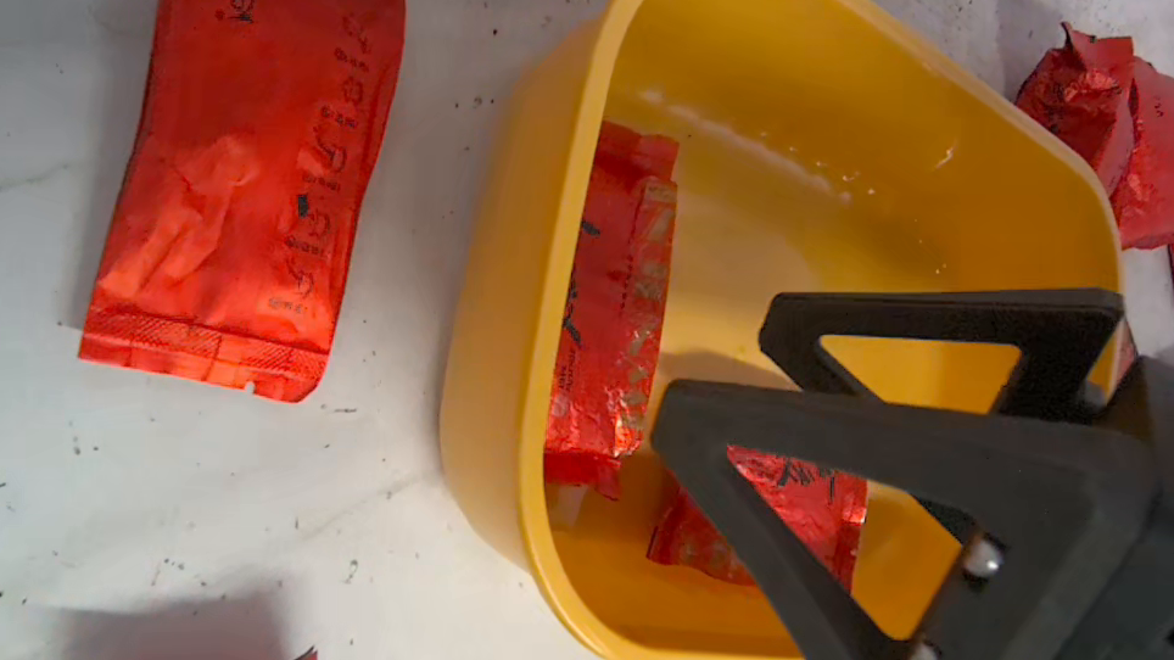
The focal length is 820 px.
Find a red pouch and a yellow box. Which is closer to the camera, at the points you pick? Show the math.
Red pouch: pixel (277, 48), depth ≈ 18.3 cm
Yellow box: pixel (861, 174), depth ≈ 29.3 cm
Depths: 18.3 < 29.3
Closer: red pouch
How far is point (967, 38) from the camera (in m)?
0.349
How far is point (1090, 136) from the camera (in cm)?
34.4
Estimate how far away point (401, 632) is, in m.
0.225
